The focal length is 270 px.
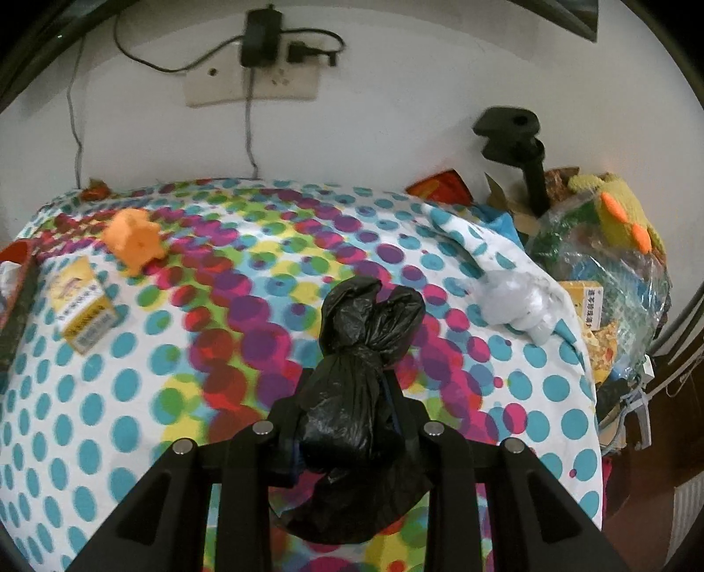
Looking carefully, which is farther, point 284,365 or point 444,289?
point 444,289

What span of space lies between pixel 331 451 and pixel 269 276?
0.159m

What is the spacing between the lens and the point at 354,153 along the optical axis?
30.3cm

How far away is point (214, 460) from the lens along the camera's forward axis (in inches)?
2.58

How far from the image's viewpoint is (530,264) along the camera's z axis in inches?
8.20

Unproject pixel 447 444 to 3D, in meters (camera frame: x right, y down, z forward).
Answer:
(0.029, 0.041, 0.067)

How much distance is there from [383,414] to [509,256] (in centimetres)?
20.5

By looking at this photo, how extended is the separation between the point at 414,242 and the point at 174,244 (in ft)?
0.794

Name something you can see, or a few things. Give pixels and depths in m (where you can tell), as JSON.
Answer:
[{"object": "orange toy", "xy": [134, 240], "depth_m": 0.173}, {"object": "yellow box", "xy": [82, 317]}, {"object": "cloth", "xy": [563, 387], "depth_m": 0.155}, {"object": "black clamp stand", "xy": [519, 150], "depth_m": 0.225}, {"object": "knotted black plastic bag", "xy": [359, 374], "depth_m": 0.098}]

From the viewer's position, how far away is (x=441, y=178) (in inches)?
12.10

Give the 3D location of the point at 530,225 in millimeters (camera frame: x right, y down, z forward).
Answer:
(243, -105, 287)

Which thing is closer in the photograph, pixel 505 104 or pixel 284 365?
pixel 284 365

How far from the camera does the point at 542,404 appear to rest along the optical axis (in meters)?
0.152

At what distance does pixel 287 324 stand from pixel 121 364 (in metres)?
0.129

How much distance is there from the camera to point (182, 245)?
0.223m

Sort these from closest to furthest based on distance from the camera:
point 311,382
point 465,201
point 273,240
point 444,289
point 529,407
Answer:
point 311,382, point 529,407, point 444,289, point 273,240, point 465,201

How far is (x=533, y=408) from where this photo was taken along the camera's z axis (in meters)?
0.151

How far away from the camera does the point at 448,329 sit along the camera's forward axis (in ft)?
0.629
